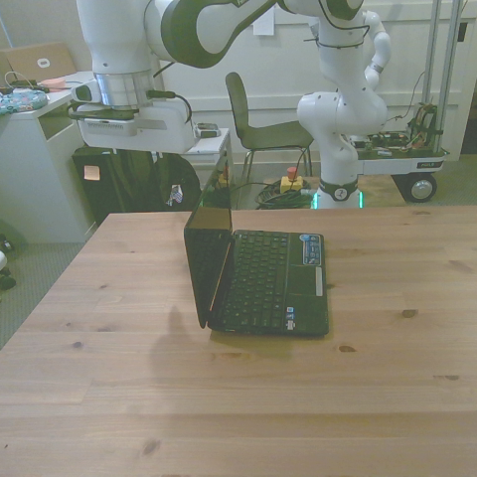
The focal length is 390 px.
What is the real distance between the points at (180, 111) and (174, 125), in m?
0.024
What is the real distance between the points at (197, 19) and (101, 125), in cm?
24.6
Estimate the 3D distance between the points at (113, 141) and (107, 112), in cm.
4.9
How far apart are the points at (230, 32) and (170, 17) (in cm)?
9.1
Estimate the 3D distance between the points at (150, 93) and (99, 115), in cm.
10.4
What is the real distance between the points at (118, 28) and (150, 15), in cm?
5.8
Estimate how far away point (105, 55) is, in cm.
56.5
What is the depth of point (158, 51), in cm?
60.6
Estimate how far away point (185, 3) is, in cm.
53.7
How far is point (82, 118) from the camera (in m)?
0.653
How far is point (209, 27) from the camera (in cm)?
55.2
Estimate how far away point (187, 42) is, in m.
0.551
